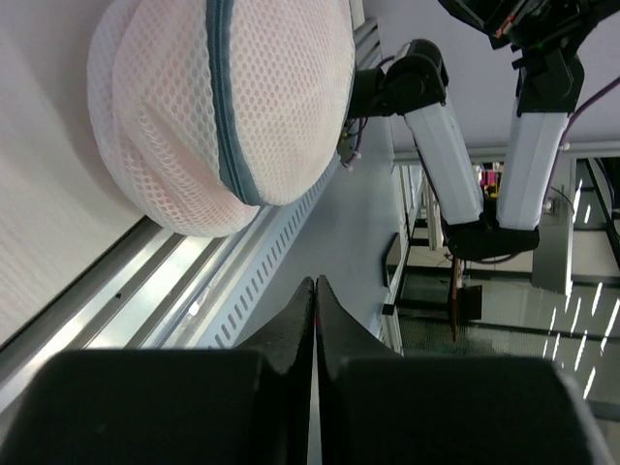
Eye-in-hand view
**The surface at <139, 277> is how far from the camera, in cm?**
Estimated at 23.8 cm.

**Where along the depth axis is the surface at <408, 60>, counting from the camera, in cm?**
It's about 43.9 cm away.

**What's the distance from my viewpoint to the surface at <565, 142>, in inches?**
About 31.3 in from the camera.

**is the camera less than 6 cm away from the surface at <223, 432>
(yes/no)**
yes

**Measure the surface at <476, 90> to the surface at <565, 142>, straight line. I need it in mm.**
approx 227 mm

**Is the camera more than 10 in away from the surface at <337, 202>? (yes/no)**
yes

